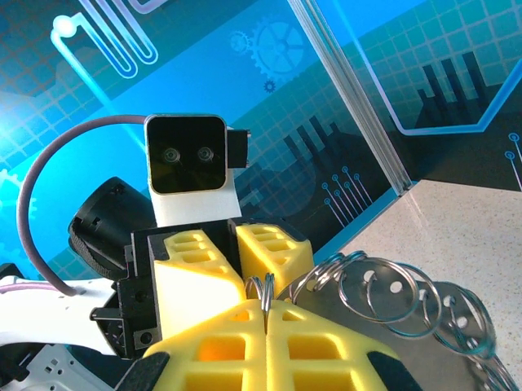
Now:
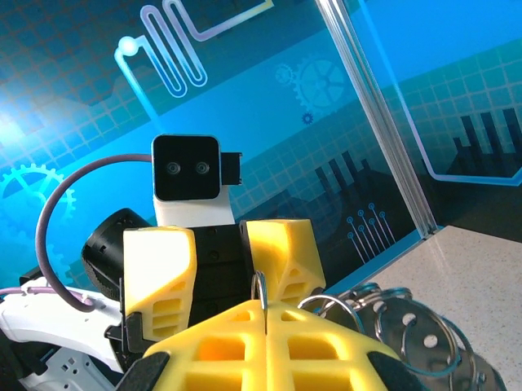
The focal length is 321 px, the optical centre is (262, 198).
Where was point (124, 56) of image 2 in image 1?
[62, 38]
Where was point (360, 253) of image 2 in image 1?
[338, 218]
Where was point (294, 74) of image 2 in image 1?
[249, 40]
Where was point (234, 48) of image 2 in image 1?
[182, 18]
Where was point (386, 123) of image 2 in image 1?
[350, 82]
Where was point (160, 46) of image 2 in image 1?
[100, 23]
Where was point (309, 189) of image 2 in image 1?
[280, 159]
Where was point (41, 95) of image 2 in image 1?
out of view
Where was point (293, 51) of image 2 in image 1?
[246, 16]
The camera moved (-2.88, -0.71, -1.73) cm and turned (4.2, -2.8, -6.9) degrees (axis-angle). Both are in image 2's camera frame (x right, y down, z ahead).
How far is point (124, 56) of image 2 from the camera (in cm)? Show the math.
In image 1: (62, 38)
Lens distortion: small
With the camera's turn undone = (62, 38) rotated by (-4.2, 2.8, 6.9) degrees = (107, 50)
Disparity in x = 107 - 124 = -17 px
Pixels from centre = 107 - 262 = -155 px
Depth = (focal length * move right - pixels from centre * move ahead) / disparity = (321 * (-2.88) - (-155) * (-1.73)) / (-17) = (-924.48 - 268.15) / (-17) = -1192.63 / (-17) = 70.2 cm
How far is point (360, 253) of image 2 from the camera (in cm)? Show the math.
In image 1: (338, 218)
Lens distortion: small
With the camera's turn undone = (338, 218) rotated by (-4.2, 2.8, 6.9) degrees = (351, 252)
Disparity in x = 351 - 360 = -9 px, too small to triangulate
Depth ≈ 89.2 cm
